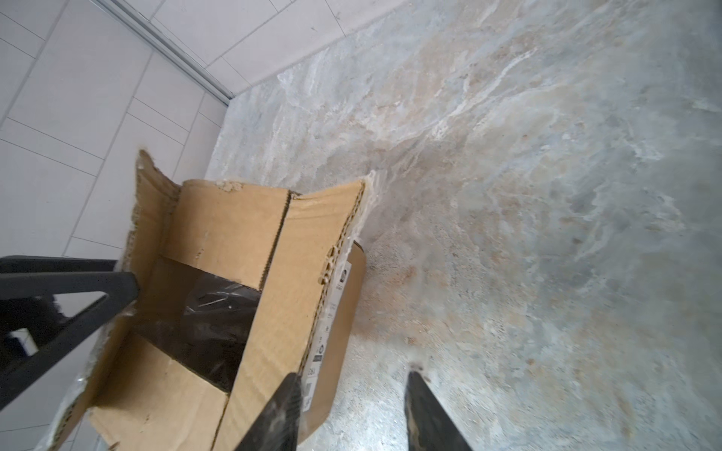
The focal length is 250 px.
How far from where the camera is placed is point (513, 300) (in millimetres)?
209

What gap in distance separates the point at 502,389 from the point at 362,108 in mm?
361

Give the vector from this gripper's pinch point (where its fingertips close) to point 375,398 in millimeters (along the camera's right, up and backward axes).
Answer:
(29, -91, -153)

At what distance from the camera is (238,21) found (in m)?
0.52

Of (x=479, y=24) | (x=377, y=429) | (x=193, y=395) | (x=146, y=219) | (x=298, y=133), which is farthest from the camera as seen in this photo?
(x=298, y=133)

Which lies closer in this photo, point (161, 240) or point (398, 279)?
point (161, 240)

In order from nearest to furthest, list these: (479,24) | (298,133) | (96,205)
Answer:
(479,24)
(298,133)
(96,205)

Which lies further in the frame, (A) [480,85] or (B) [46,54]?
(B) [46,54]

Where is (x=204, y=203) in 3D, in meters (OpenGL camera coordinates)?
(-0.115, 0.030, -0.204)

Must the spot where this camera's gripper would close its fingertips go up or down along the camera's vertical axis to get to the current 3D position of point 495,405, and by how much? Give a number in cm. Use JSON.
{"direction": "down", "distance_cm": 6.7}

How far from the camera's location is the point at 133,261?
0.20 metres

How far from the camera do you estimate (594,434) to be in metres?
0.16

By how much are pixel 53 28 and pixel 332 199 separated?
2.370 ft

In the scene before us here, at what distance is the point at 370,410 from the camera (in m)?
0.25

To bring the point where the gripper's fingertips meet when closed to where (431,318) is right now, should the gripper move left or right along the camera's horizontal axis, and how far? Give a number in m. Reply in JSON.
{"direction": "right", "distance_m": 0.081}

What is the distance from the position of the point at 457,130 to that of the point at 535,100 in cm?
7.1

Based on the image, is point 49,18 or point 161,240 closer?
point 161,240

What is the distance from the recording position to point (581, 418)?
0.555 ft

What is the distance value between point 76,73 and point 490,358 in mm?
822

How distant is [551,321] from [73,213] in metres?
0.78

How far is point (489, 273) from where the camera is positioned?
0.734 ft

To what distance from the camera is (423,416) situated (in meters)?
0.07

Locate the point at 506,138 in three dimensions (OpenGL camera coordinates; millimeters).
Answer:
(156, 97, -248)

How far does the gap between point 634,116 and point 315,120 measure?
0.38m

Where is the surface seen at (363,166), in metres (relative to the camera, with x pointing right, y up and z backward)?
(0.021, 0.097, -0.343)

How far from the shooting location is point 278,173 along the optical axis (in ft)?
1.49

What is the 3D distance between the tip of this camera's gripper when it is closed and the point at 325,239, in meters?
0.08
